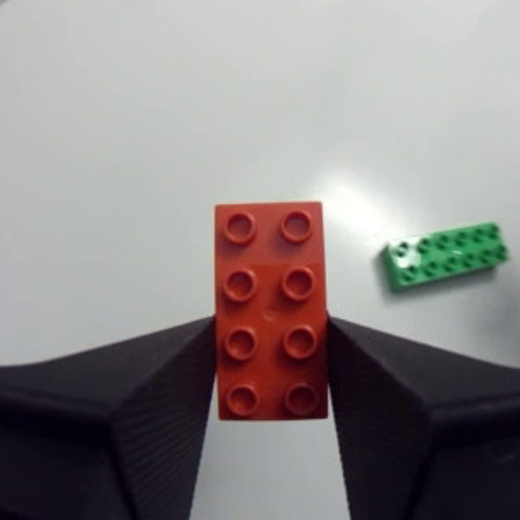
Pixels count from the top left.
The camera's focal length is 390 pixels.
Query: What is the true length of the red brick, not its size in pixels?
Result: 6.4 centimetres
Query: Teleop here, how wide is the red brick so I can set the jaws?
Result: 3.2 centimetres
